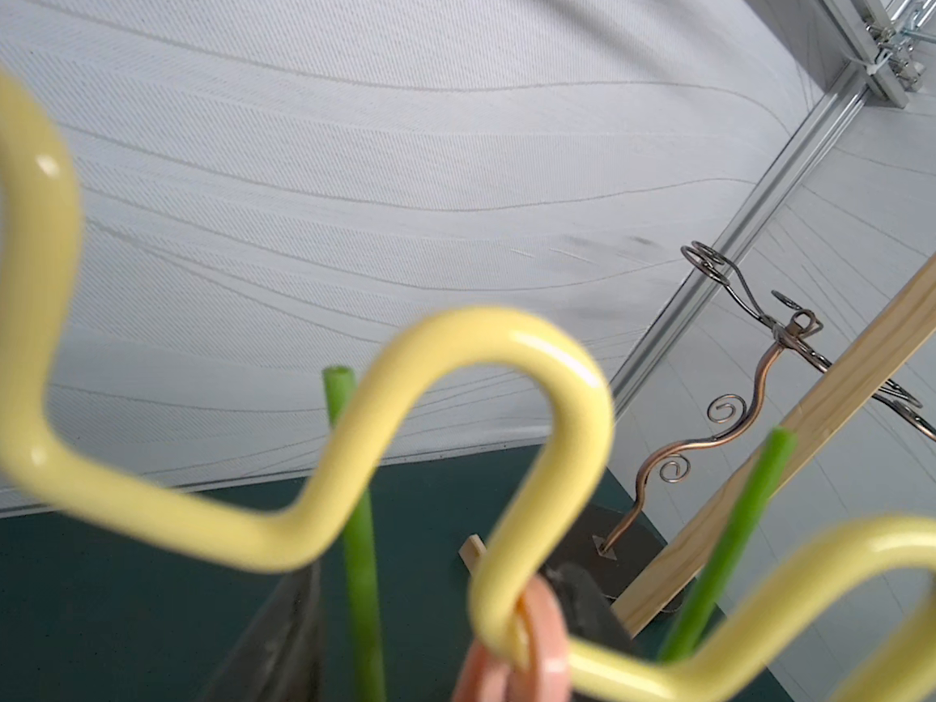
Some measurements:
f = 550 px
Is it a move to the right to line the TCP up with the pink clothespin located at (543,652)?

yes

